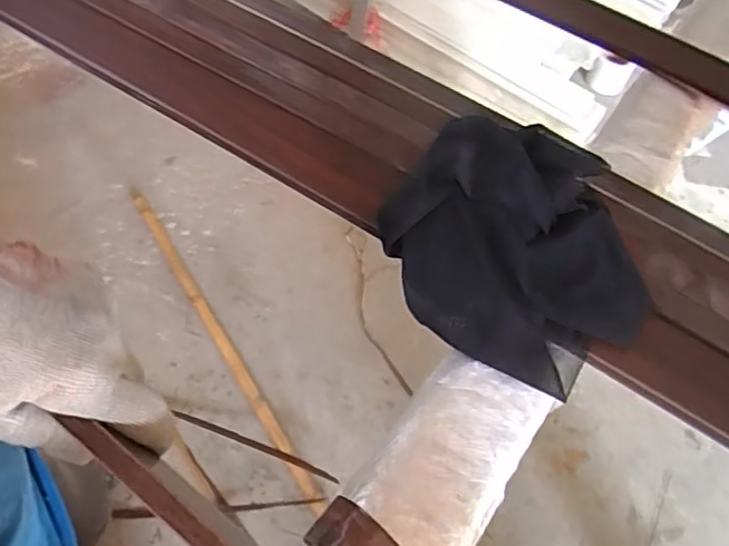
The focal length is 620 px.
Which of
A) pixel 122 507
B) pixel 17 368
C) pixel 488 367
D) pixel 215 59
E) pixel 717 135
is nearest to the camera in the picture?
pixel 17 368

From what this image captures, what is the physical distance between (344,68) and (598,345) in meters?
0.269

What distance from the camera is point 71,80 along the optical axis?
1670mm

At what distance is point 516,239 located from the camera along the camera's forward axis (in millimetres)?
330

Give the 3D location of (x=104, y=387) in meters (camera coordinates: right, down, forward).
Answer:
(-0.106, 0.047, 0.255)

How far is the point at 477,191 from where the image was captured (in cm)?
33.4

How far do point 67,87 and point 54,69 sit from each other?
0.061m

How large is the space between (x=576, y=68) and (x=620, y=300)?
1.590 m

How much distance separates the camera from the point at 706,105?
0.485 m

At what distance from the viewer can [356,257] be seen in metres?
1.482

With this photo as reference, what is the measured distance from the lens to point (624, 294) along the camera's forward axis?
360mm

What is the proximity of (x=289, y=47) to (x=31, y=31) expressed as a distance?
0.615 ft

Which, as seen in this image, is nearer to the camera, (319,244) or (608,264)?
(608,264)

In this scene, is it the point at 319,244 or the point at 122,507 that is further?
the point at 319,244

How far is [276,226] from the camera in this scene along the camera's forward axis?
1.519 metres

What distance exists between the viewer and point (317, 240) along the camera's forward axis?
1.500m

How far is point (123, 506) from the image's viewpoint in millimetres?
1153

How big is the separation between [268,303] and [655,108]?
41.00 inches

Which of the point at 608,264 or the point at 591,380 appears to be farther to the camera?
the point at 591,380

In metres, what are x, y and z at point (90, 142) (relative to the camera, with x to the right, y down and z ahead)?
(-0.714, -0.342, 1.630)

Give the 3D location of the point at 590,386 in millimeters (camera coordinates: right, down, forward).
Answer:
(455, 228, 1260)

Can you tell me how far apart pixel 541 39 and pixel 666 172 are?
1426 mm

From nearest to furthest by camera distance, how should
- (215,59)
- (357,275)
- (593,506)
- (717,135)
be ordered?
(215,59), (593,506), (357,275), (717,135)
